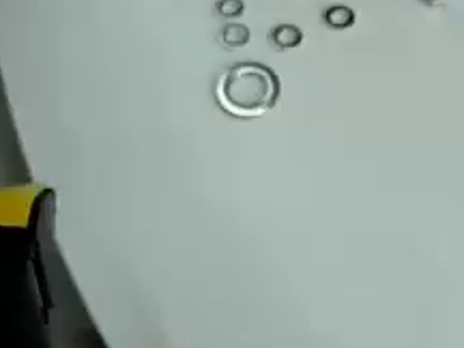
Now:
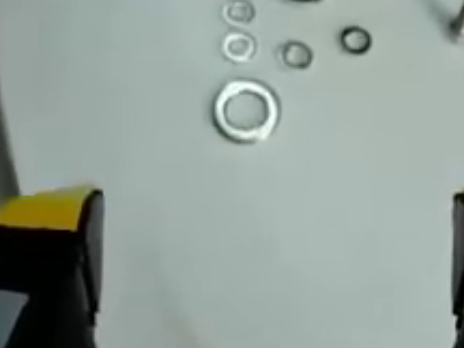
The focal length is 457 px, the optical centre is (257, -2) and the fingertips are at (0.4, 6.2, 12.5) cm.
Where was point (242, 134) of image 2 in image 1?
[245, 111]
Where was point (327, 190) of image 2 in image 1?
[331, 152]
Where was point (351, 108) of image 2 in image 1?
[343, 78]
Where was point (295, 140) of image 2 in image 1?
[295, 111]
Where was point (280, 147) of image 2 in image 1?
[282, 118]
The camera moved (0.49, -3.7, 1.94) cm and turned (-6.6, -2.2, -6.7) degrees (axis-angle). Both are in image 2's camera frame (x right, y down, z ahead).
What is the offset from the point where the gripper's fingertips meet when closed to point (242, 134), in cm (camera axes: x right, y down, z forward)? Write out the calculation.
Match in image 1: (245, 111)
Lens distortion: small
Without the rotation = (245, 111) rotated by (6.6, 2.2, 6.7) degrees = (253, 55)
Parallax in y = 55 - 134 = -79 px
Pixels from centre = 55 - (-2) = 57 px
Depth = (focal length * move down - pixels from centre * move ahead) / parallax = (457 * (-3.7) - 57 * 1.94) / (-79) = (-1690.9 - 110.58) / (-79) = -1801.48 / (-79) = 22.8 cm
Right of the camera: about -0.8 cm
Down from the camera: about 7.0 cm
Offset = (right, down, depth) - fingertips = (-0.8, 7.0, 22.8) - (0.4, 6.2, 12.5) = (-1.2, 0.8, 10.3) cm
Between the fingers? no
